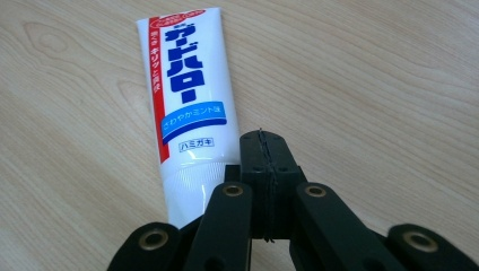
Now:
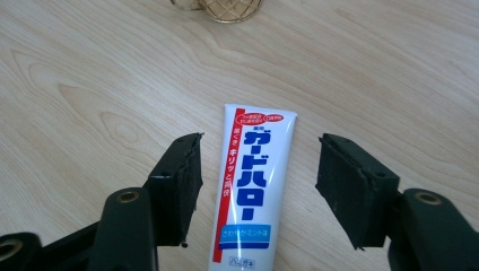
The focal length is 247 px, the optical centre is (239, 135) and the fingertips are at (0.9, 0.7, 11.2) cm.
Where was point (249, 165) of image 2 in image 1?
[177, 56]
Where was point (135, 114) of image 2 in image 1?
[65, 24]
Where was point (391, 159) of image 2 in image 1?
[365, 65]
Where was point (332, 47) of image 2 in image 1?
out of view
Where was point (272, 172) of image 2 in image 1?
[207, 52]
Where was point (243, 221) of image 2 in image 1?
[185, 104]
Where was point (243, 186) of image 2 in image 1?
[175, 74]
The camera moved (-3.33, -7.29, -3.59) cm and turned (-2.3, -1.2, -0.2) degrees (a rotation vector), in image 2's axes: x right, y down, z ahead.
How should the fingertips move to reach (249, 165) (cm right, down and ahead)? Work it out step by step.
Match in image 1: (177, 56)
Lens distortion: small
Corrected for the turn = (177, 56) rotated by (2.3, 1.2, 0.2) degrees = (182, 45)
Disparity in y = 45 - 165 = -120 px
Pixels from centre = 45 - 135 = -90 px
Depth = (focal length * move down - pixels from centre * move ahead) / disparity = (247 * (-7.29) - (-90) * (-3.59)) / (-120) = (-1800.63 - 323.1) / (-120) = -2123.73 / (-120) = 17.7 cm
Right of the camera = (x - centre x) * depth / focal length = (249 - 239) * 17.7 / 247 = 0.7 cm
Down from the camera = (y - centre y) * depth / focal length = (165 - 135) * 17.7 / 247 = 2.1 cm
From the fingertips = (right, down, depth) - fingertips = (0.7, 2.1, 17.7) - (0.9, 0.7, 11.2) = (-0.2, 1.4, 6.5) cm
Between the fingers? no
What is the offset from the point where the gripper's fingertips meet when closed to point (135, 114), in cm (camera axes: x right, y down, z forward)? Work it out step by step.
Match in image 1: (65, 24)
Lens distortion: small
Corrected for the turn = (65, 24) rotated by (2.3, 1.2, 0.2) degrees = (70, 13)
Disparity in y = 13 - 114 = -101 px
Pixels from centre = 13 - 135 = -122 px
Depth = (focal length * move down - pixels from centre * move ahead) / disparity = (247 * (-7.29) - (-122) * (-3.59)) / (-101) = (-1800.63 - 437.98) / (-101) = -2238.61 / (-101) = 22.2 cm
Right of the camera = (x - centre x) * depth / focal length = (135 - 239) * 22.2 / 247 = -9.3 cm
Down from the camera = (y - centre y) * depth / focal length = (114 - 135) * 22.2 / 247 = -1.9 cm
From the fingertips = (right, down, depth) - fingertips = (-9.3, -1.9, 22.2) - (0.9, 0.7, 11.2) = (-10.2, -2.6, 11.0) cm
Between the fingers? no
